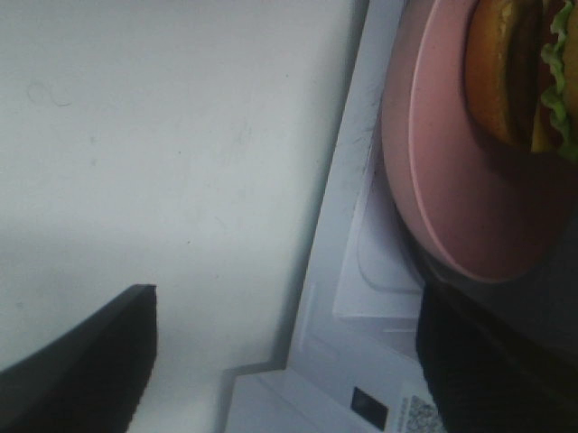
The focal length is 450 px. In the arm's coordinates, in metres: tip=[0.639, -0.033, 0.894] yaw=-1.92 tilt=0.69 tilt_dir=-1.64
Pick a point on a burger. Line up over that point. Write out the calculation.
Burger: at (522, 41)
Where the gripper would land: (120, 225)
Error right in the image ~ 0.216 m
Error up in the image ~ 0.097 m
Image right, in the arm's axes = (cos(yaw), sin(yaw)) = (cos(-1.92), sin(-1.92)) = (-0.342, -0.940)
Image up, in the arm's axes = (-sin(yaw), cos(yaw)) = (0.940, -0.342)
Move = error right * image right + error up * image up = 0.216 * (-0.342, -0.940) + 0.097 * (0.940, -0.342) = (0.017, -0.236) m
Goal = tip + move = (0.639, -0.033) + (0.017, -0.236) = (0.656, -0.269) m
Distance to move = sqrt(0.017**2 + (-0.236)**2) = 0.237 m
Already lined up (within 0.02 m)? 0.237 >= 0.02, so no
